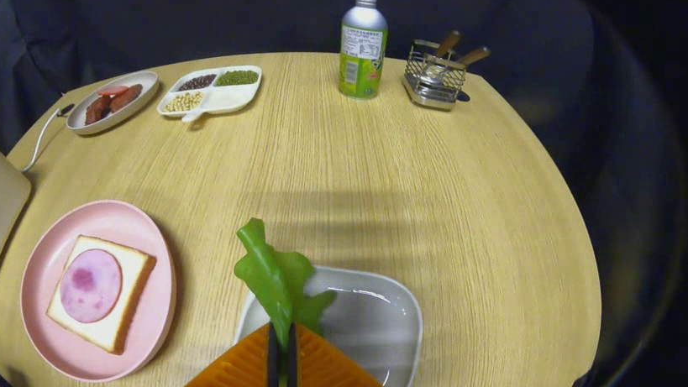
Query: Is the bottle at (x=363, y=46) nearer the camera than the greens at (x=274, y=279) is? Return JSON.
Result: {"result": false}
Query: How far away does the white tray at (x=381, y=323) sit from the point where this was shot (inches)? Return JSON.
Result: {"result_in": 7.4}
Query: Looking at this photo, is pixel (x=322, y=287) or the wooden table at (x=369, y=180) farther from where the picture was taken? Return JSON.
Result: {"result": "wooden table at (x=369, y=180)"}
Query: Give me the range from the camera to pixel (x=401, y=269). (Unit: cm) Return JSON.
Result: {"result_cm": 22.3}
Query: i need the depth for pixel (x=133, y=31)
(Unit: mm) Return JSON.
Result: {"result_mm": 490}
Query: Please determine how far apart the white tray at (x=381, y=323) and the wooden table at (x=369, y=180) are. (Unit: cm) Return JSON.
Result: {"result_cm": 16.1}
